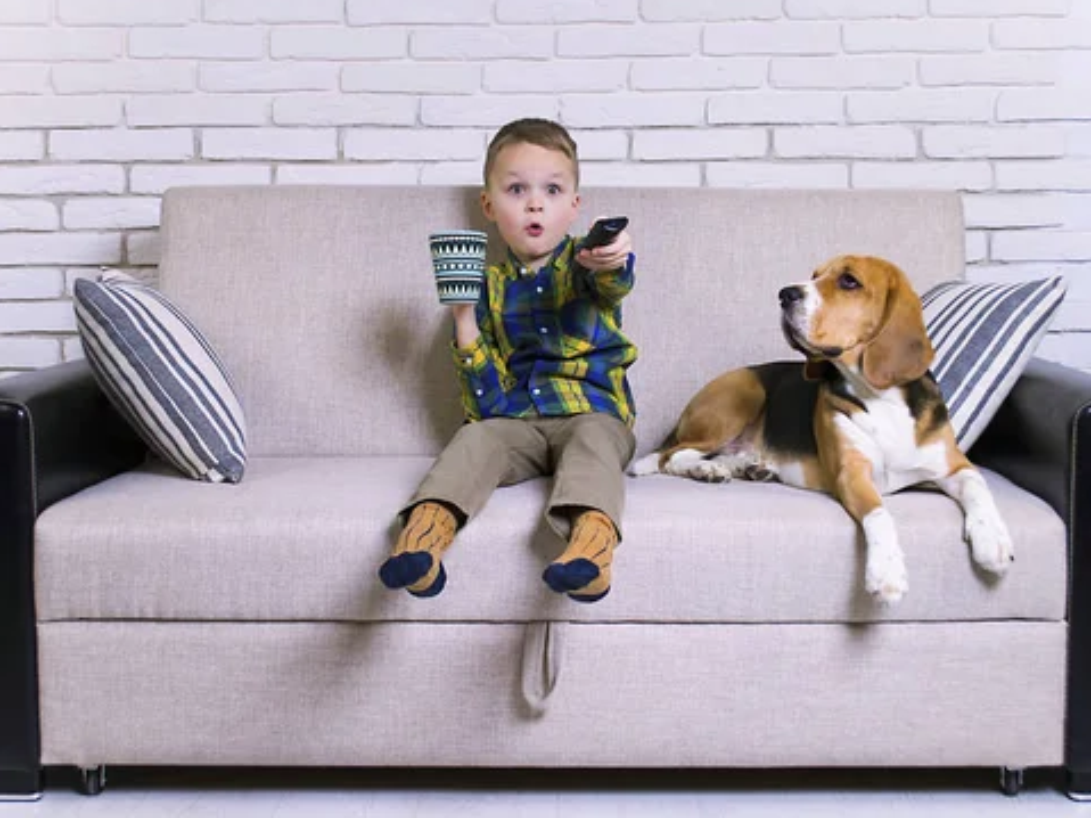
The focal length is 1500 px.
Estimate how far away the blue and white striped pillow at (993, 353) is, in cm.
274.8
